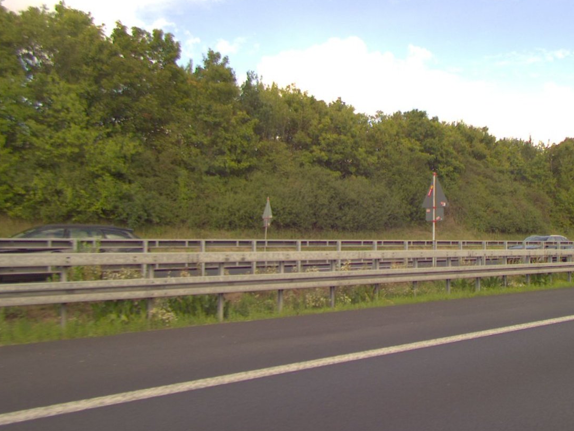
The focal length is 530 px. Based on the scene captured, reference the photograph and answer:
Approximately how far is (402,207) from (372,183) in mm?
3064

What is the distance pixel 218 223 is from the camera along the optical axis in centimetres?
3280

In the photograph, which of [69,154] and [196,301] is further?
[69,154]

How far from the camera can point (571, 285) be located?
15686 mm

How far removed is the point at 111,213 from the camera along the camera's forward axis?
29.9m

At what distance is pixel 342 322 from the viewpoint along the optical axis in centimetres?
904

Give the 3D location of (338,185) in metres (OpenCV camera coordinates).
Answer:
(3.76, -2.10, 37.49)

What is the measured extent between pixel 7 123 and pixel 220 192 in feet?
38.6

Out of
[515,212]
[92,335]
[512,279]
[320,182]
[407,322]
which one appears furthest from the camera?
[515,212]

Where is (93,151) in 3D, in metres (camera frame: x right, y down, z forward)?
(-9.69, -3.14, 28.65)

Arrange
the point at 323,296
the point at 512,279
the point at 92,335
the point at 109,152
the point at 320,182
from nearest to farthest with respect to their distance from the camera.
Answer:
1. the point at 92,335
2. the point at 323,296
3. the point at 512,279
4. the point at 109,152
5. the point at 320,182

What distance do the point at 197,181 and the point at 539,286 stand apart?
23674 mm

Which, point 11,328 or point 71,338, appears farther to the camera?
point 11,328

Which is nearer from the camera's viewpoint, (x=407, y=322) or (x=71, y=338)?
(x=71, y=338)

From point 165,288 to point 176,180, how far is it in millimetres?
24805

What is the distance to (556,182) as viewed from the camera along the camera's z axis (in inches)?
2314

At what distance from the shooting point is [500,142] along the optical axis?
206 ft

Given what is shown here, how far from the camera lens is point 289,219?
114 ft

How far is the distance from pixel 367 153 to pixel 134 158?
19.7 m

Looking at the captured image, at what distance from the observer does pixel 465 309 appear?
34.1ft

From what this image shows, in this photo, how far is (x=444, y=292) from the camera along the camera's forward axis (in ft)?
42.3

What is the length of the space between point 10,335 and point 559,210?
60002mm

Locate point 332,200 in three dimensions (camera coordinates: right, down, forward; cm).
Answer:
(330, -99, 3737)
